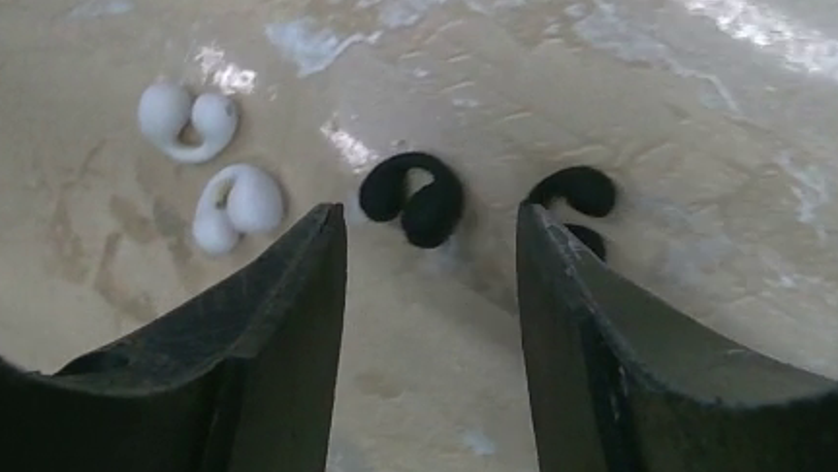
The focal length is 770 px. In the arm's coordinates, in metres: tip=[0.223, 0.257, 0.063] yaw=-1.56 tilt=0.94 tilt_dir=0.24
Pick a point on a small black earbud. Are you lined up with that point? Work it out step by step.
Small black earbud: pixel (427, 214)
Where the gripper would land, going straight down: (489, 202)
Error right in the image ≈ -0.013 m
Error up in the image ≈ -0.002 m
Image right, in the arm's axes = (cos(yaw), sin(yaw)) = (cos(-1.56), sin(-1.56)) = (0.011, -1.000)
Image up, in the arm's axes = (-sin(yaw), cos(yaw)) = (1.000, 0.011)
Move = error right · image right + error up · image up = -0.013 · (0.011, -1.000) + (-0.002) · (1.000, 0.011) = (-0.002, 0.013) m
Target = tip + move = (0.223, 0.257) + (-0.002, 0.013) = (0.221, 0.270) m
Length of the move = √((-0.002)² + 0.013²) = 0.013 m
Lined up (within 0.02 m)? 0.013 < 0.02, so yes
